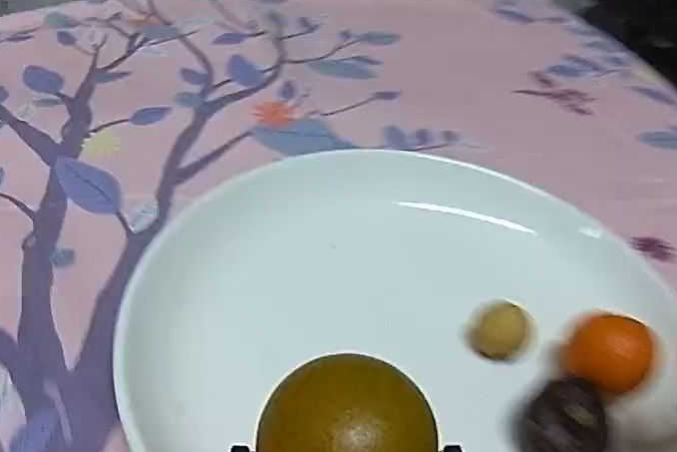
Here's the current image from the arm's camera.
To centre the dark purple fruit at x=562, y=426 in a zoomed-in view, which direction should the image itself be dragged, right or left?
Left.
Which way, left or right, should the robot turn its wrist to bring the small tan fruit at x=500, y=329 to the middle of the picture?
Right.
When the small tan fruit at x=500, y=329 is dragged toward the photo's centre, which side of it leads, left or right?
Left.
